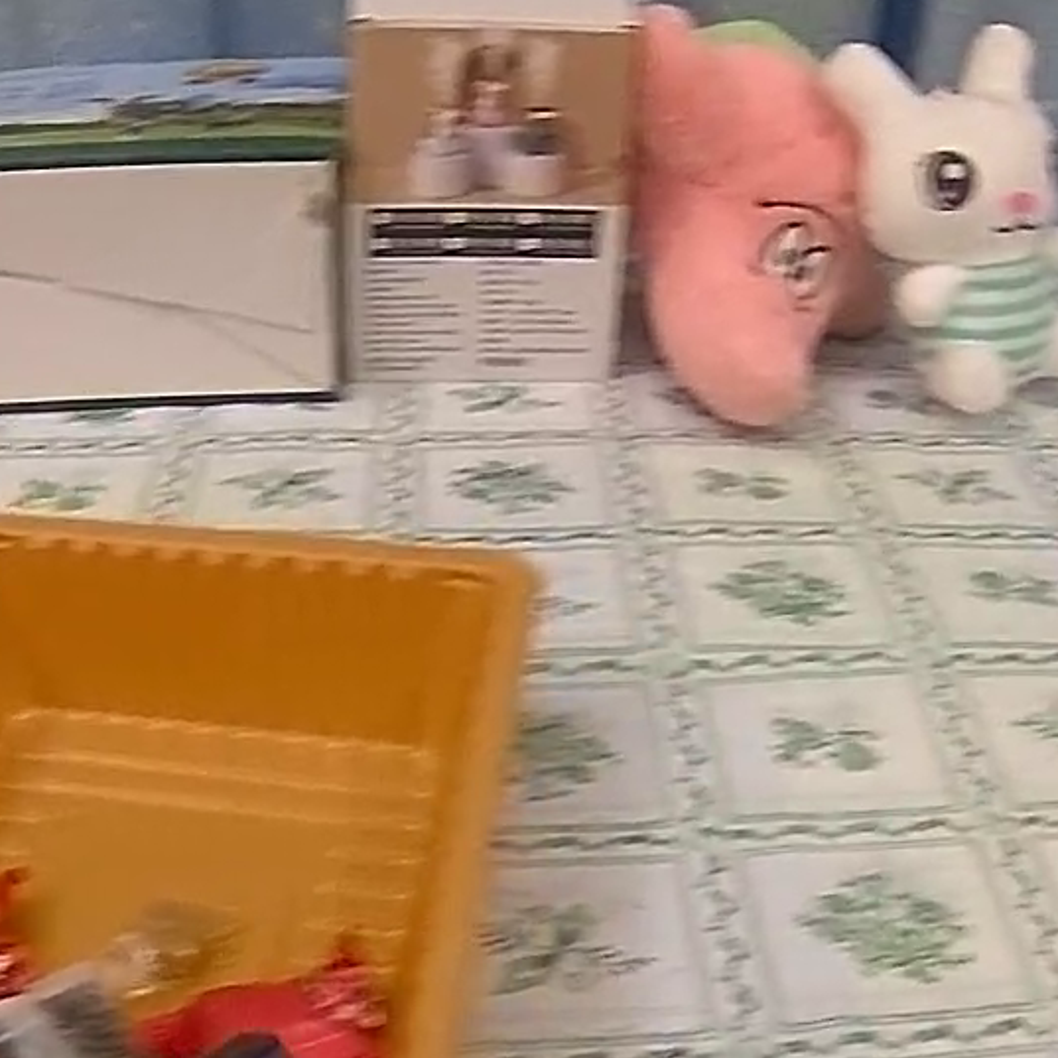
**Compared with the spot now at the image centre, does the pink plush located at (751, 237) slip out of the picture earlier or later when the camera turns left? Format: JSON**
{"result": "earlier"}

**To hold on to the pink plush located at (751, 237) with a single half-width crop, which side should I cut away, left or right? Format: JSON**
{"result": "left"}

